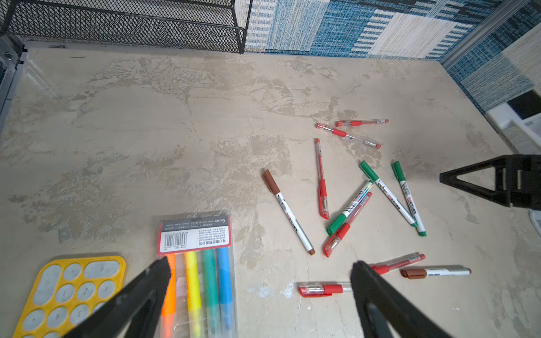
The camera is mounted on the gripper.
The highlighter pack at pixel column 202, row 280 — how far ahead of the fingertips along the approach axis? 8.9 cm more.
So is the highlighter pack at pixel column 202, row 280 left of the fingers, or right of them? I'd say left.
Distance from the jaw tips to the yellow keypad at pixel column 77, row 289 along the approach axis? The yellow keypad at pixel column 77, row 289 is 6.4 cm ahead.
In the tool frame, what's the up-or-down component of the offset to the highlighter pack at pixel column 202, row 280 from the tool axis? Looks like 14.3 cm down.
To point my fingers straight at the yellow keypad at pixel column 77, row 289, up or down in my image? The gripper should go down.
